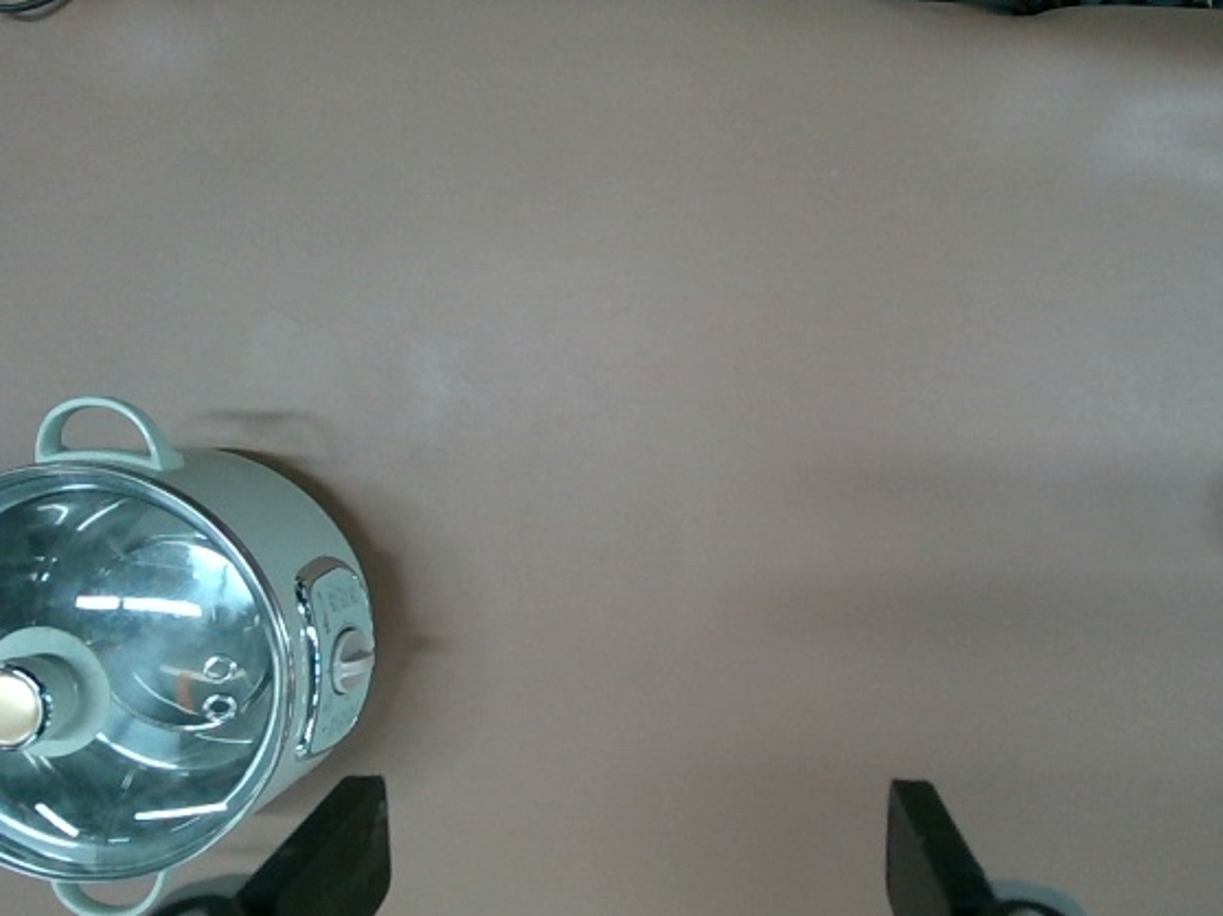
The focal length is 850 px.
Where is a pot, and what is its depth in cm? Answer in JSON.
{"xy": [180, 647], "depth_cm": 55.0}
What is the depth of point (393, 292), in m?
0.585
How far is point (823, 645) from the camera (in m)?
0.604
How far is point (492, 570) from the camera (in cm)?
60.2
